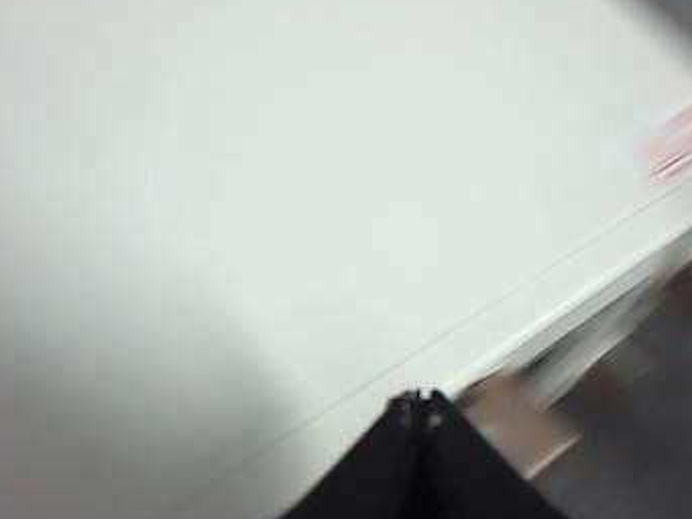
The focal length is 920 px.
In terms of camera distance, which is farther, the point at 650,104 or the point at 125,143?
the point at 650,104

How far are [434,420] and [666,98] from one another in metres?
0.220

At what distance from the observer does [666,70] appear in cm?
31.0

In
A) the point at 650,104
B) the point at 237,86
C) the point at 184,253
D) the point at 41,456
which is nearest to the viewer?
the point at 41,456

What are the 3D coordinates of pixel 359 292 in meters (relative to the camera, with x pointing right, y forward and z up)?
(0.003, 0.232, -0.008)

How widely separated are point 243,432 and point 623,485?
30.2 cm

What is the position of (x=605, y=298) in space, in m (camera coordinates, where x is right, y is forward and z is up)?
(0.077, 0.269, -0.012)

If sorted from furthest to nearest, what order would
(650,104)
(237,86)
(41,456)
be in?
(650,104)
(237,86)
(41,456)

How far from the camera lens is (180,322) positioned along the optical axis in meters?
0.217

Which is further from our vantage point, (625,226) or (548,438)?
(625,226)

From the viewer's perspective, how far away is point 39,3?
10.46 inches

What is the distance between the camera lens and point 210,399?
20.8 cm

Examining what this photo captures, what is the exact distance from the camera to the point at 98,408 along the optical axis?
202 mm

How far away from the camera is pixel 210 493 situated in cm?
19.7

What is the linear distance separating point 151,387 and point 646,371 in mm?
353

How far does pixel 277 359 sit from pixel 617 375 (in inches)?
8.32

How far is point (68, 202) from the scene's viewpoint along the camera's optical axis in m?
0.229

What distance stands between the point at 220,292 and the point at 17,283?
45mm

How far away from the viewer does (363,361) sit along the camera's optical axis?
0.221 m

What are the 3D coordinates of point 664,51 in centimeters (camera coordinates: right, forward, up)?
(11.2, 31.6, 7.3)

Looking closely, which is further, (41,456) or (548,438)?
(548,438)

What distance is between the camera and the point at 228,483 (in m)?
0.199

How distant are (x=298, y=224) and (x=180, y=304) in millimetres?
38
